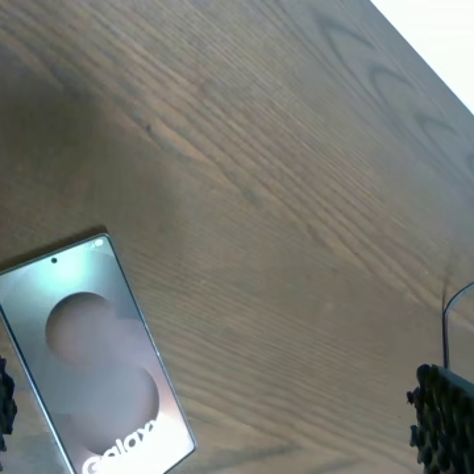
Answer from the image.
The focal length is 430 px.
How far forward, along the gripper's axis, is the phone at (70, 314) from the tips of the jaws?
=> 14.7 centimeters.
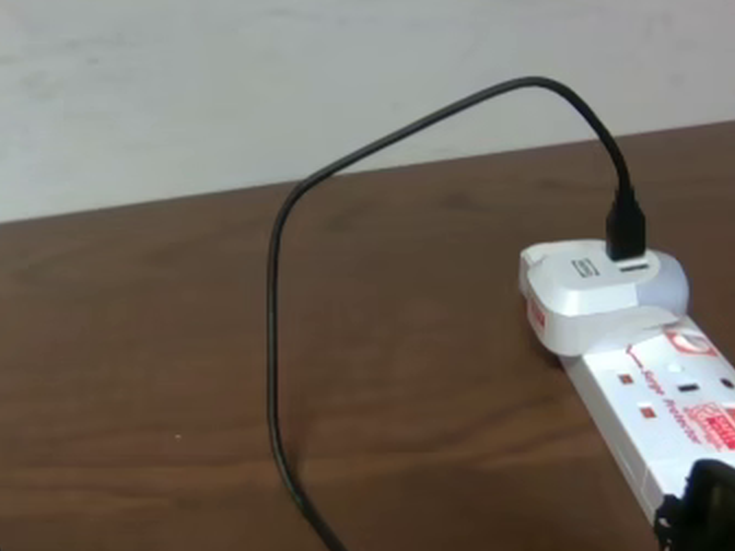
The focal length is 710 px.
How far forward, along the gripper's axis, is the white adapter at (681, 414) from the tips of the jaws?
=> 16.9 centimeters.
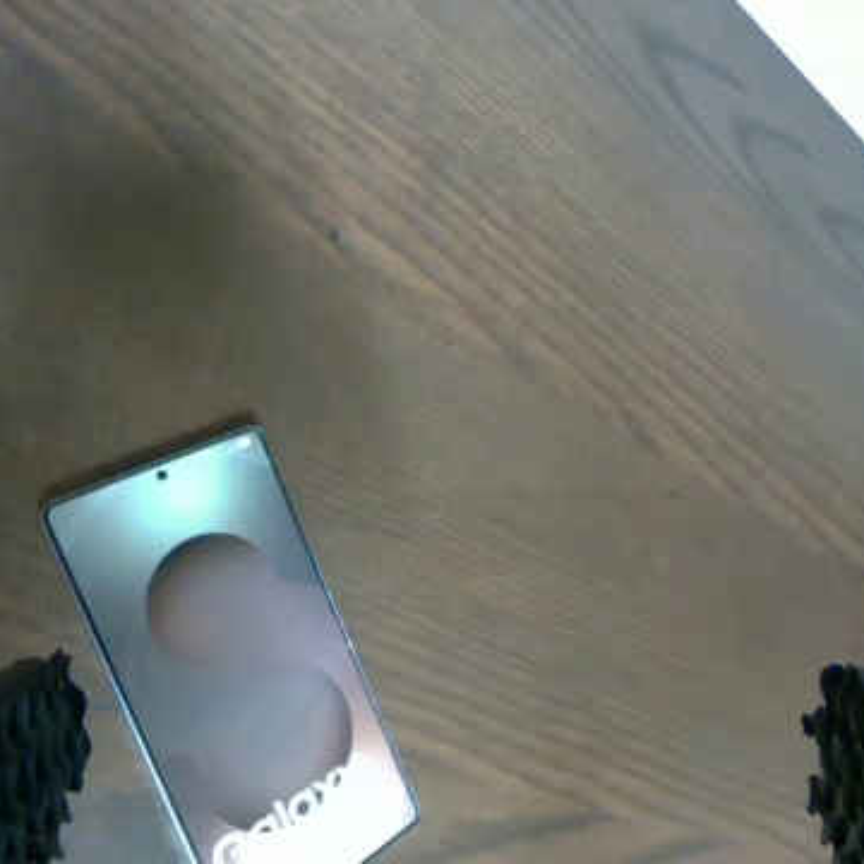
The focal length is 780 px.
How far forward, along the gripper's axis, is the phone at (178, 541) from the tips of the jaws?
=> 14.8 centimeters.
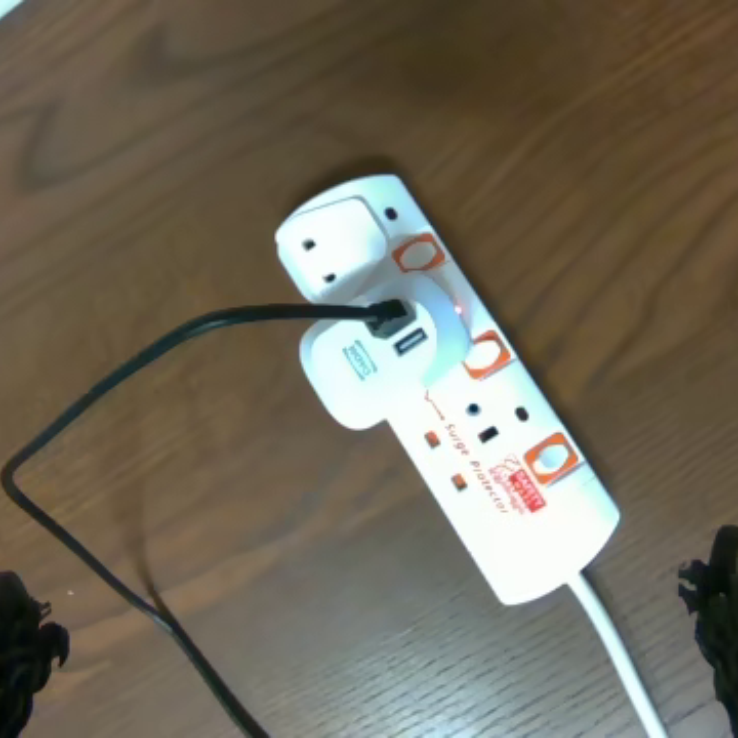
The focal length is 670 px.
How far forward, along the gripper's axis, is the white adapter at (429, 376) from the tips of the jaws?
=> 17.3 centimeters.
